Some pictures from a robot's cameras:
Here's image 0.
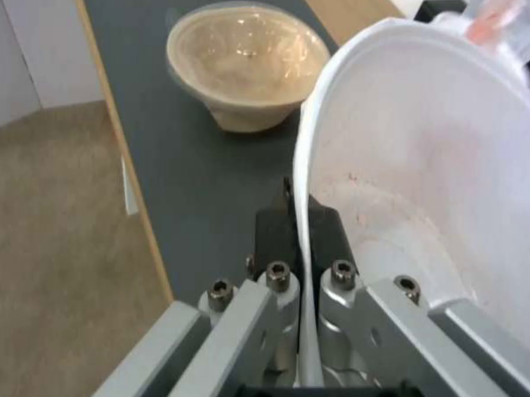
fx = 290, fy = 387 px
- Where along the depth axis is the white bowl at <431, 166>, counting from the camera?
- 18.9 cm
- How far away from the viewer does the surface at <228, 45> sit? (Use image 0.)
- 39.0 cm
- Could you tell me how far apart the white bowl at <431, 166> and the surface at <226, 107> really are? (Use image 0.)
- 20.0 cm
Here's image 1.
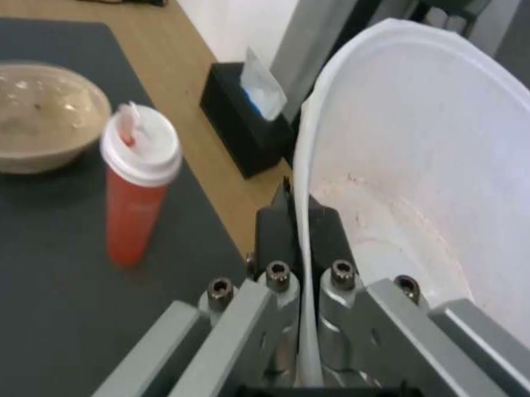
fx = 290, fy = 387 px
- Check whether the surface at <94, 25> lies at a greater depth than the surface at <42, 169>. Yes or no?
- Yes
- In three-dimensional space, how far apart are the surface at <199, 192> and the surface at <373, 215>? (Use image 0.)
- 20.2 cm
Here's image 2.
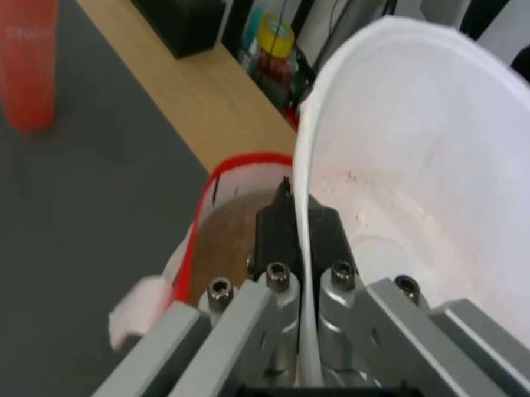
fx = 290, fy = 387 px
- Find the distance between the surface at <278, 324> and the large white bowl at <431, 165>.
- 15.1 cm
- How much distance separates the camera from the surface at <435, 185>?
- 18.9 cm
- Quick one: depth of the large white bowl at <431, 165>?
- 18.6 cm
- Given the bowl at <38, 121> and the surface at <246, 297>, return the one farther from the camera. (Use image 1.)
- The bowl at <38, 121>
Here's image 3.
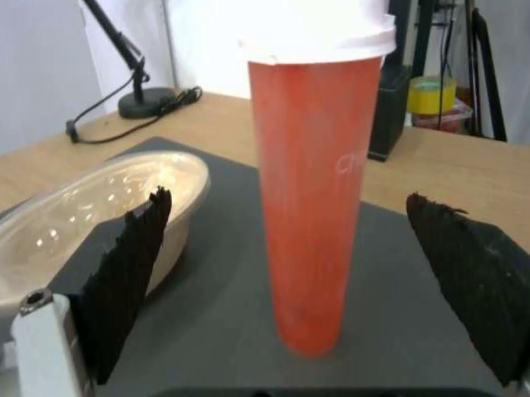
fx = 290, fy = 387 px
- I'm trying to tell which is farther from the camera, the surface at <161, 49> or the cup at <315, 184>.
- The surface at <161, 49>
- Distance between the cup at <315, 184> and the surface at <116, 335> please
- 11.1 cm
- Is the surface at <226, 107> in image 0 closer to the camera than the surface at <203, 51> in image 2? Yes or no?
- Yes
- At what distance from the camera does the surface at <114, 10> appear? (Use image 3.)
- 91.1 cm
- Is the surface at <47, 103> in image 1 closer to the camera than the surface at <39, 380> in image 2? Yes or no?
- No
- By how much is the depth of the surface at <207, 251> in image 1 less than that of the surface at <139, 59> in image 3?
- 19.4 cm
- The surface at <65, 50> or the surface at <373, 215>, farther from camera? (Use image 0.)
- The surface at <65, 50>
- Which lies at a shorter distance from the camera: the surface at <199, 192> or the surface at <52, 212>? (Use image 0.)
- The surface at <199, 192>
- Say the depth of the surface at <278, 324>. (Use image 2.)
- 8.7 cm
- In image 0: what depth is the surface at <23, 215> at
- 99.3 cm
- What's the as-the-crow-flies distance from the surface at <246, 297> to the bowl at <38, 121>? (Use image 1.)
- 55.5 cm
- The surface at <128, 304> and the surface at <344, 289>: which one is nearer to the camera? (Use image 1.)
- The surface at <344, 289>
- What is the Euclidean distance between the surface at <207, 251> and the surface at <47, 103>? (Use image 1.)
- 33.2 cm
